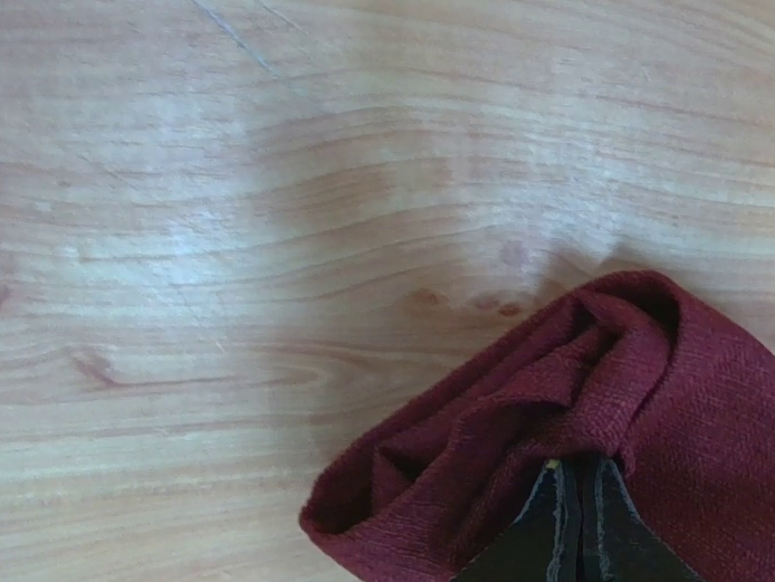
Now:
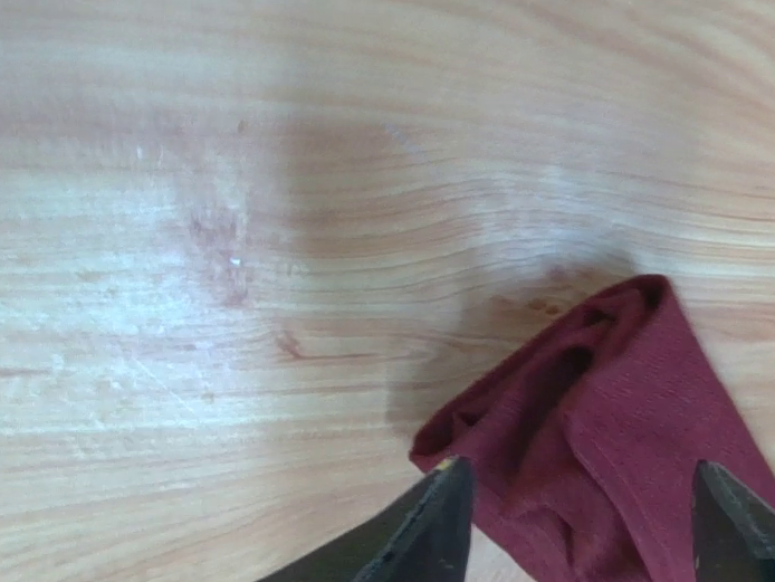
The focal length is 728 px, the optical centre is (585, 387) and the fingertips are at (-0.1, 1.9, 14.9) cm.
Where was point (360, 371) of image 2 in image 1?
[215, 401]
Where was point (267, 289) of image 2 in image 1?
[42, 286]
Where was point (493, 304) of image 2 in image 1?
[416, 301]
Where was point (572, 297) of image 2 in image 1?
[539, 291]
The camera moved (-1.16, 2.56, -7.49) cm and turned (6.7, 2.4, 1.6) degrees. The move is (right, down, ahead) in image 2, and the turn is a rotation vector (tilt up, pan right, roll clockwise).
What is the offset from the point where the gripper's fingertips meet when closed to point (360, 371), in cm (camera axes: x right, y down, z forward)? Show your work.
Same point in image 1: (215, 401)
Lens distortion: small
Corrected for the turn = (215, 401) rotated by (-6.7, -2.4, -1.6) degrees = (174, 499)
Disparity in x = 174 - 360 = -186 px
Pixels from centre = 174 - 585 = -411 px
Depth = (focal length * move right - pixels from centre * move ahead) / disparity = (728 * (-1.16) - (-411) * (-7.49)) / (-186) = (-844.48 - 3078.39) / (-186) = -3922.87 / (-186) = 21.1 cm
Right of the camera = (x - centre x) * depth / focal length = (360 - 585) * 21.1 / 728 = -6.5 cm
Down from the camera = (y - centre y) * depth / focal length = (371 - 387) * 21.1 / 728 = -0.5 cm
Offset = (right, down, depth) - fingertips = (-6.5, -0.5, 21.1) - (-0.1, 1.9, 14.9) = (-6.4, -2.4, 6.2) cm
If I closed now, would that point be between the fingertips? no
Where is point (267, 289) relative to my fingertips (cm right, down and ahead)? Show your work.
Same point in image 1: (42, 286)
Lens distortion: small
Corrected for the turn = (42, 286) rotated by (-6.7, -2.4, -1.6) degrees = (-4, 386)
Disparity in x = -4 - 267 = -271 px
Pixels from centre = -4 - 585 = -589 px
Depth = (focal length * move right - pixels from centre * move ahead) / disparity = (728 * (-1.16) - (-589) * (-7.49)) / (-271) = (-844.48 - 4411.61) / (-271) = -5256.09 / (-271) = 19.4 cm
Right of the camera = (x - centre x) * depth / focal length = (267 - 585) * 19.4 / 728 = -8.5 cm
Down from the camera = (y - centre y) * depth / focal length = (289 - 387) * 19.4 / 728 = -2.6 cm
Offset = (right, down, depth) - fingertips = (-8.5, -2.6, 19.4) - (-0.1, 1.9, 14.9) = (-8.4, -4.5, 4.5) cm
If I closed now, would that point be between the fingertips? no
